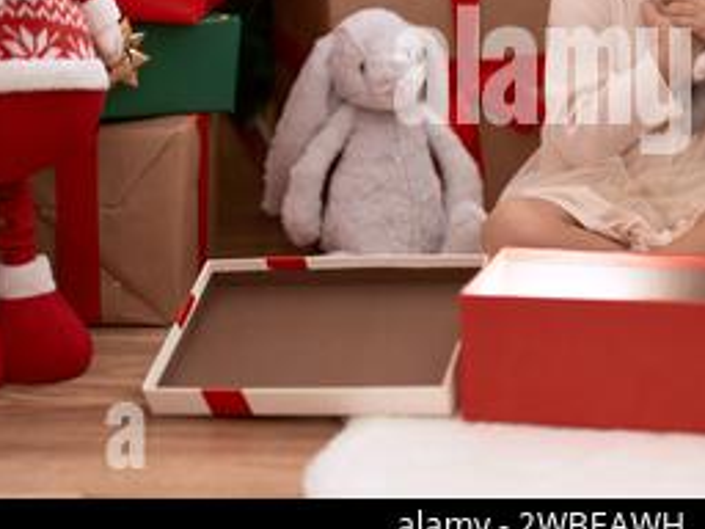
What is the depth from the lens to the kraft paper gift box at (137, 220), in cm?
164.6
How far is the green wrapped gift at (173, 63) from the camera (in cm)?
166.7
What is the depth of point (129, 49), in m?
1.575
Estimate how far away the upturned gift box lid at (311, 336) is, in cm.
147.8
